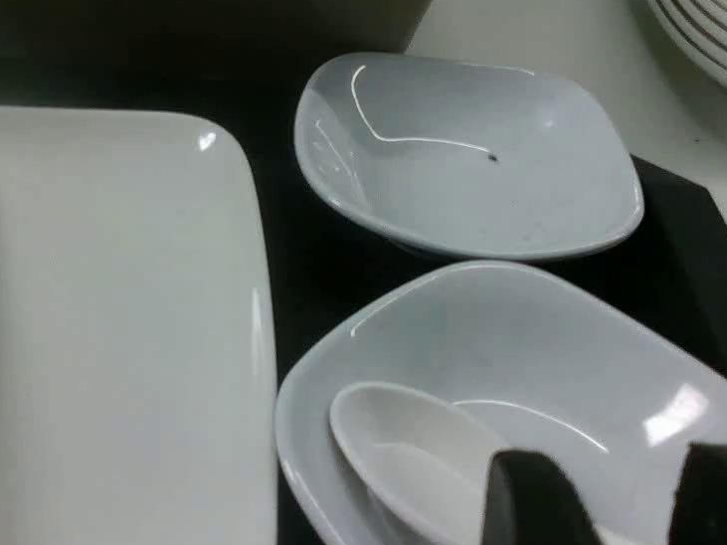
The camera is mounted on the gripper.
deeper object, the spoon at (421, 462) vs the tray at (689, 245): the tray
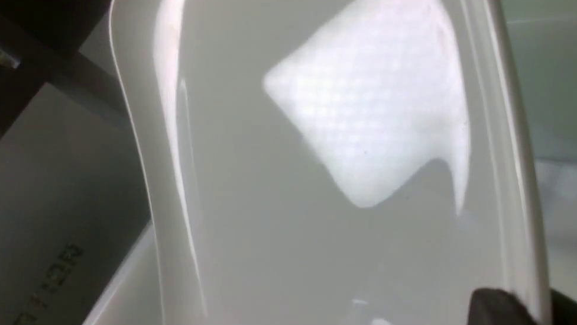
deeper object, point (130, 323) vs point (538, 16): point (130, 323)
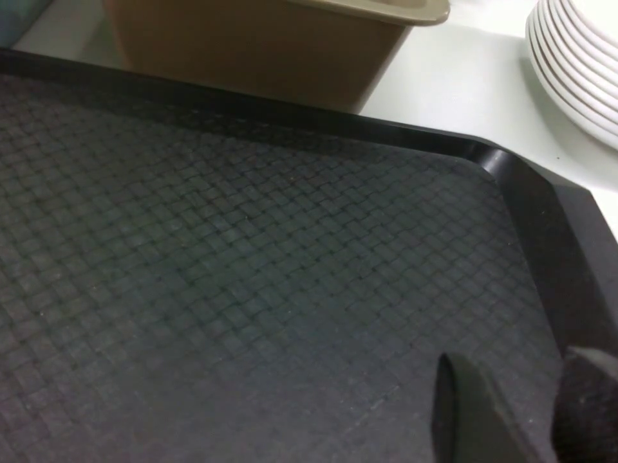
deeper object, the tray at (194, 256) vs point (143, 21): point (143, 21)
